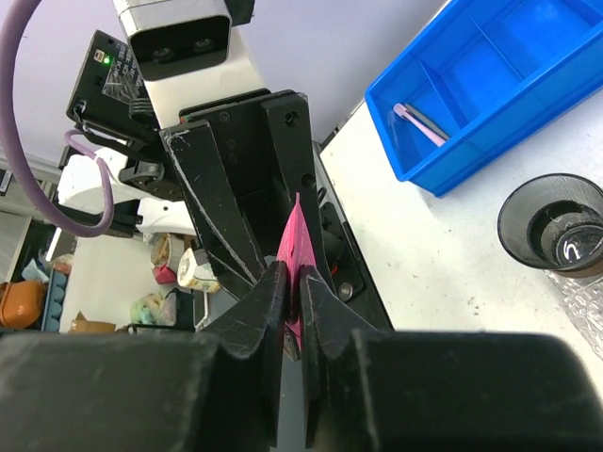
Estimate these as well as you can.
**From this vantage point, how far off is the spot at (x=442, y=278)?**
Approximately 48.8 centimeters.

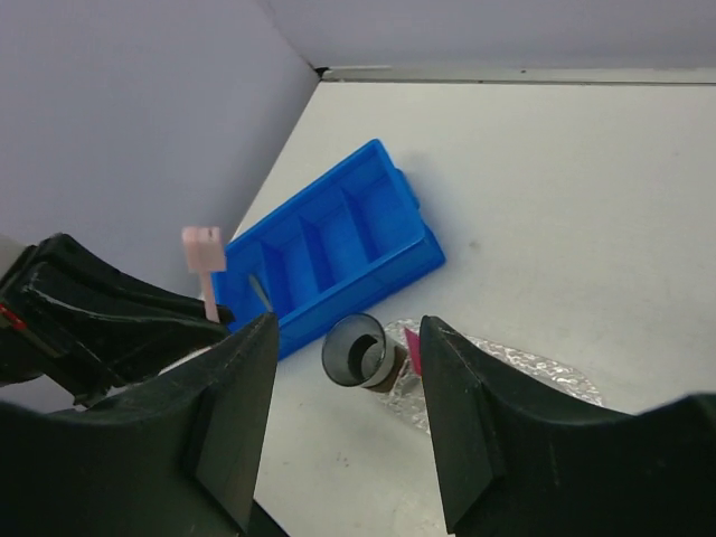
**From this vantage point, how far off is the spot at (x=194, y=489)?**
Approximately 7.1 centimeters.

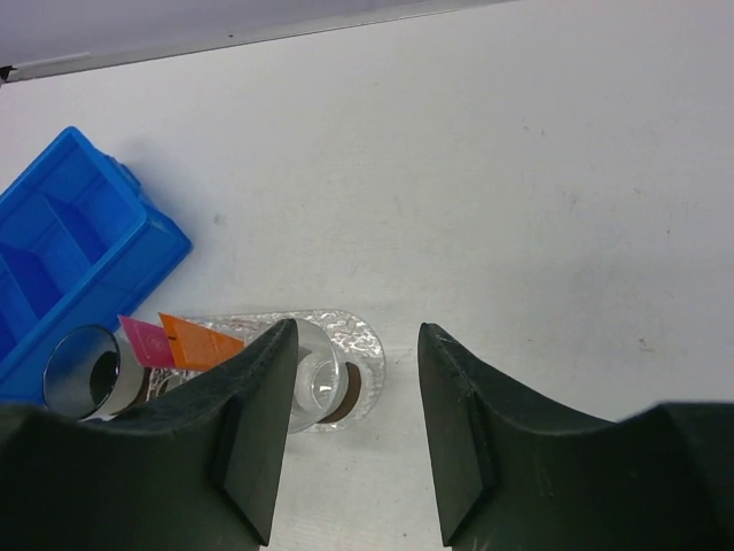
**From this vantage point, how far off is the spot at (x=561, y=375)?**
Approximately 37.6 centimeters.

